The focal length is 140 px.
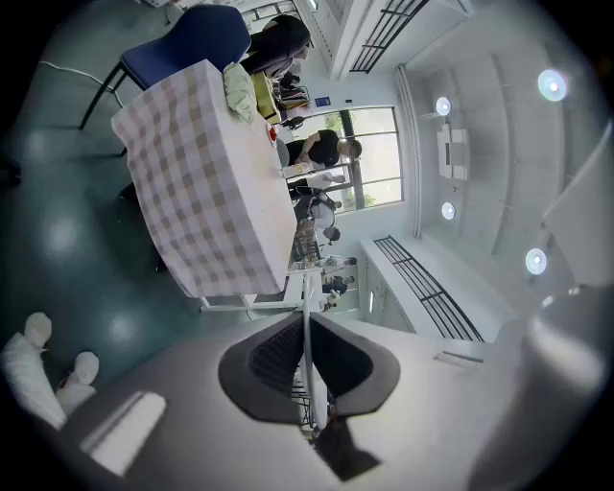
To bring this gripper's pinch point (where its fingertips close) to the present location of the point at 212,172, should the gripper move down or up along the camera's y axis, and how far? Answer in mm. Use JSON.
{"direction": "up", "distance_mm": 214}

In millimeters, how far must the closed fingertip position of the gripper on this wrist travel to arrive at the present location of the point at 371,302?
6027

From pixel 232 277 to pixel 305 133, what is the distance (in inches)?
194.25

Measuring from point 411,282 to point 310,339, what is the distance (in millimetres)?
4630

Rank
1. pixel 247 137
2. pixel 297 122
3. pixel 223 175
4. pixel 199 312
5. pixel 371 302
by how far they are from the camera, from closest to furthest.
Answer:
pixel 223 175, pixel 247 137, pixel 199 312, pixel 297 122, pixel 371 302

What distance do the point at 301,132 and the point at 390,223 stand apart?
14.719 ft

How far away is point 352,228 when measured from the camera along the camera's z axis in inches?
205.75

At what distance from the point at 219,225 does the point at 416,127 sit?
5871mm

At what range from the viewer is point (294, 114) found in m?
3.24

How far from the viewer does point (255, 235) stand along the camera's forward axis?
0.35 m

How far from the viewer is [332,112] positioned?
3561 millimetres

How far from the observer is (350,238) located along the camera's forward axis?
5.39 m

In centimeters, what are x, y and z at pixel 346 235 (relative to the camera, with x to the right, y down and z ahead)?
(147.4, -27.3, 533.8)

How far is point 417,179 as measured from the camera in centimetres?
411.5

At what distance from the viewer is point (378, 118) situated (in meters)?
3.56

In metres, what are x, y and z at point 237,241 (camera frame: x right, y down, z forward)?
(-0.180, -0.004, 0.352)

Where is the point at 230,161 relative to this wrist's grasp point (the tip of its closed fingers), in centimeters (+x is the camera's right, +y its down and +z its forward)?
(-17.7, -23.2, 16.4)

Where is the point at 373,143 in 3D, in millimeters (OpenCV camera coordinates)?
(2182, -3289, 4004)

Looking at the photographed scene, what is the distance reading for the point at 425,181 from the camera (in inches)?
158.29

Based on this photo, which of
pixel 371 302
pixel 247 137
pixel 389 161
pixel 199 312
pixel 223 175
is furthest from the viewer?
pixel 371 302

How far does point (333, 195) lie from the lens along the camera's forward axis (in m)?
4.90

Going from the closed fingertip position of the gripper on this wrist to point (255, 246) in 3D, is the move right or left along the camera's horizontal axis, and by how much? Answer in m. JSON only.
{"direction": "left", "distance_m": 0.142}

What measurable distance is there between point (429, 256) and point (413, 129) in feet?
13.73

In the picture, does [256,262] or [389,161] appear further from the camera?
[389,161]

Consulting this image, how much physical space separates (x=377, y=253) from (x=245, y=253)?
500.4cm

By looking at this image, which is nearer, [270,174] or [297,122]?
[270,174]

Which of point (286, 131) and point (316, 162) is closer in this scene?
point (316, 162)
